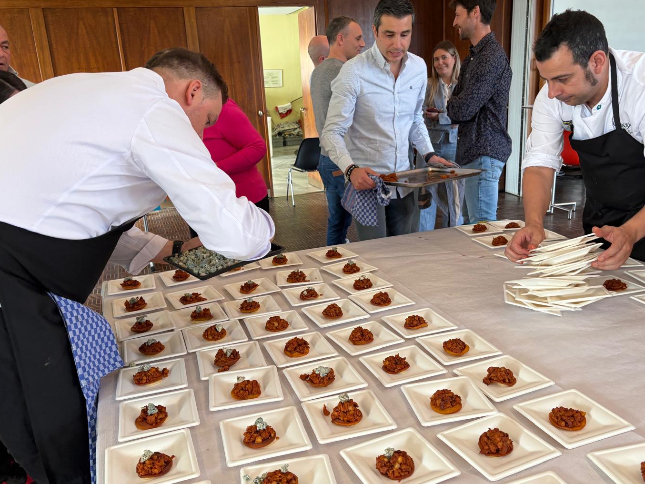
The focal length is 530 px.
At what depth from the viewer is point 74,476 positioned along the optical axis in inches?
52.7

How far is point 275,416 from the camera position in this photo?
47.1 inches

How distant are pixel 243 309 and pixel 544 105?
1427 mm

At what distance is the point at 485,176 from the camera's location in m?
3.14

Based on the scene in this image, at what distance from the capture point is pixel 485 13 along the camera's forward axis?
3.09 meters

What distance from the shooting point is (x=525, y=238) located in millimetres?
1940

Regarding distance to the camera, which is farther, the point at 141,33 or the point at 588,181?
the point at 141,33

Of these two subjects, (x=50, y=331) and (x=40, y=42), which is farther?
(x=40, y=42)

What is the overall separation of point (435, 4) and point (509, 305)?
648 centimetres

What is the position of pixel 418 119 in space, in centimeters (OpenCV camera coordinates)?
(56, -71, 310)

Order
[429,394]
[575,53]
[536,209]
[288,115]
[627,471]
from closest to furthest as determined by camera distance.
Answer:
1. [627,471]
2. [429,394]
3. [575,53]
4. [536,209]
5. [288,115]

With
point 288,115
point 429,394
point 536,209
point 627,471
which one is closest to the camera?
point 627,471

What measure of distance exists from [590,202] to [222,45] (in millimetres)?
5661

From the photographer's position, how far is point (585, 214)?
7.43ft

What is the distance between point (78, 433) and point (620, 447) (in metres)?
1.25

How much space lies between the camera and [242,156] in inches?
122

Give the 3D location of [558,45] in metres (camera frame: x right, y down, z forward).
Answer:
(0.76, -0.64, 1.73)

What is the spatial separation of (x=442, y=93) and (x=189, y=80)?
3753 mm

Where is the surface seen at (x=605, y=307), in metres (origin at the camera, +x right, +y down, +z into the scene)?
(0.89, 0.21, 1.66)

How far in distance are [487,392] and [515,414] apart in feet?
0.28

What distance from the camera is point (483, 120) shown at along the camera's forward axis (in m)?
3.16

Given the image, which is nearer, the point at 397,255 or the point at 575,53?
the point at 575,53

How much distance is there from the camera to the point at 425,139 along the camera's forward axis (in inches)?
122
